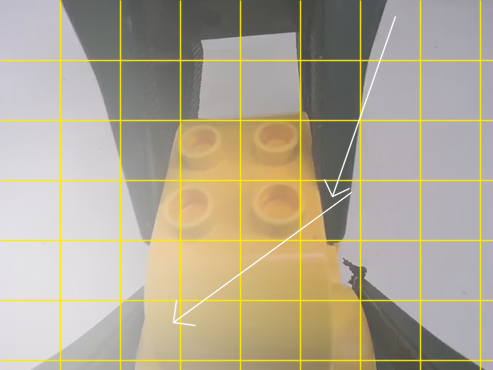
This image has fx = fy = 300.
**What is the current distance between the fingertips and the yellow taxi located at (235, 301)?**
Approximately 0.040 meters.

